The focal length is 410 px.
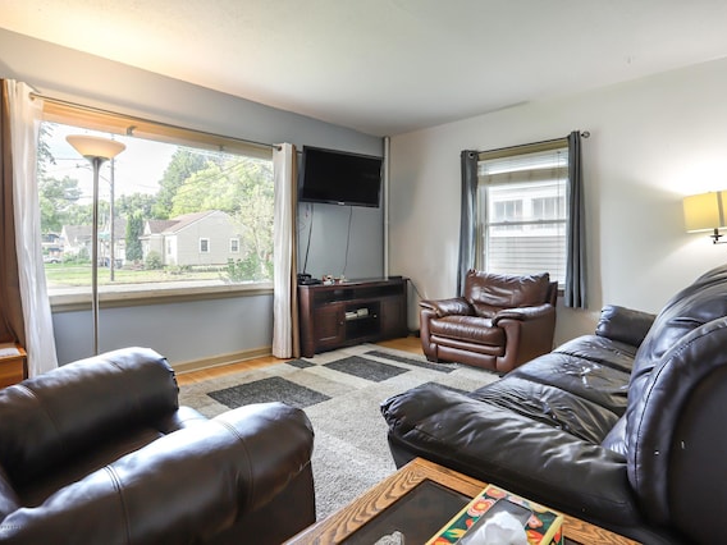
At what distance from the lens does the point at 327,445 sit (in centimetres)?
223

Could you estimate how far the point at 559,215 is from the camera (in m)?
4.16

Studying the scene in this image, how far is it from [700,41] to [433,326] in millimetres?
2928

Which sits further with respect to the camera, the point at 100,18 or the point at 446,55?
the point at 446,55

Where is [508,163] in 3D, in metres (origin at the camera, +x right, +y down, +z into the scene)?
(1.55, -1.17, 4.46)

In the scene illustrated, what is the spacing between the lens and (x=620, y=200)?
12.4 ft

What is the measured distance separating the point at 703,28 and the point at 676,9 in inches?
17.6

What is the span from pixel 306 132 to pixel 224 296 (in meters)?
2.00

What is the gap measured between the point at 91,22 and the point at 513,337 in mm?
3725

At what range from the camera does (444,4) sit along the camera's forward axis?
8.18ft

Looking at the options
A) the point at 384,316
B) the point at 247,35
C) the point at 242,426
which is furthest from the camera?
the point at 384,316

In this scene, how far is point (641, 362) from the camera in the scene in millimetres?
1242

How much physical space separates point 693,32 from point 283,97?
320 cm

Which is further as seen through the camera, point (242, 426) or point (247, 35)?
point (247, 35)

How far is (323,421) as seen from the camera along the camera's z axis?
8.39ft

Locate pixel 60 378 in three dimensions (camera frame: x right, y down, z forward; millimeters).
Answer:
(-980, 341, 1324)

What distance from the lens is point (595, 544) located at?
73 cm

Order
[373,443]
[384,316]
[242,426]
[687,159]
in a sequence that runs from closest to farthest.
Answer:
[242,426]
[373,443]
[687,159]
[384,316]

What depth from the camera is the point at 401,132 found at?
17.4ft

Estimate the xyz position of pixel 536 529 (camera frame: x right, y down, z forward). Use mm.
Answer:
(280, 415, 676)

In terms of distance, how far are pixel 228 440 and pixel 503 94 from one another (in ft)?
13.3

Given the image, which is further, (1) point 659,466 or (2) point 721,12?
(2) point 721,12

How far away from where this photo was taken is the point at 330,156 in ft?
14.4
